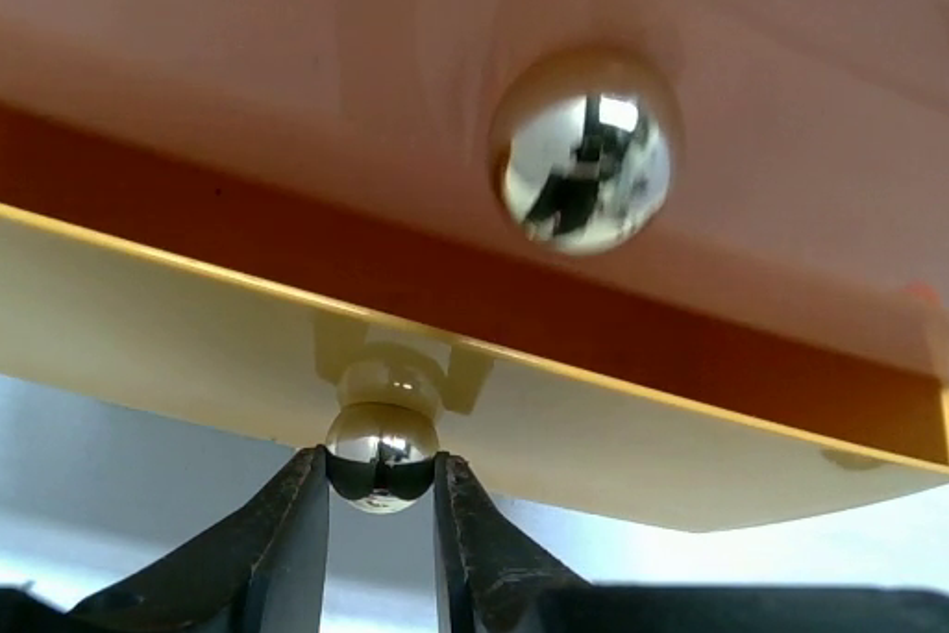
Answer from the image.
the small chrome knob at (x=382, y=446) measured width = 0.019 m
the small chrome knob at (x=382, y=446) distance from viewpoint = 0.134 m
